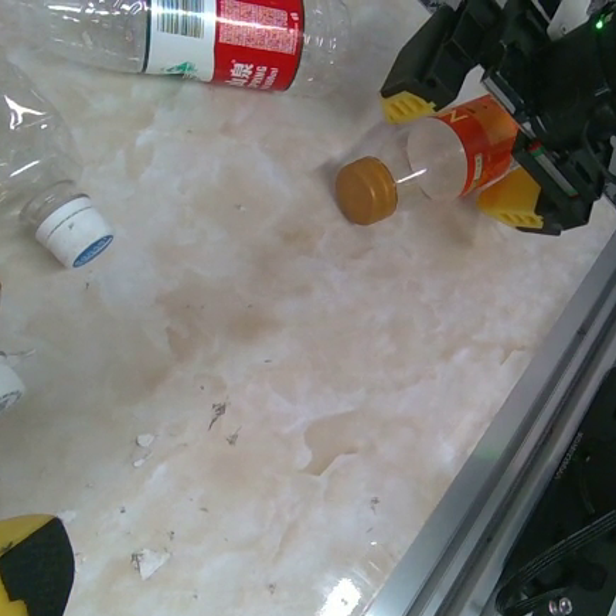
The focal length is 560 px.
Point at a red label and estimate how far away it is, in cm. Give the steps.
Pixel: (258, 31)
Edge pixels: (216, 41), (302, 46)
Size in pixels = √((302 − 216)² + (46 − 41)²) = 86 px
Actual size ≈ 5.2 cm
Depth = focal length × actual size / size in pixels = 560 × 5.2 / 86 = 33.9 cm
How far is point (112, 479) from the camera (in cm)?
26.3
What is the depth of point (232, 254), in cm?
32.8
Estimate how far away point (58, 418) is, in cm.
26.3
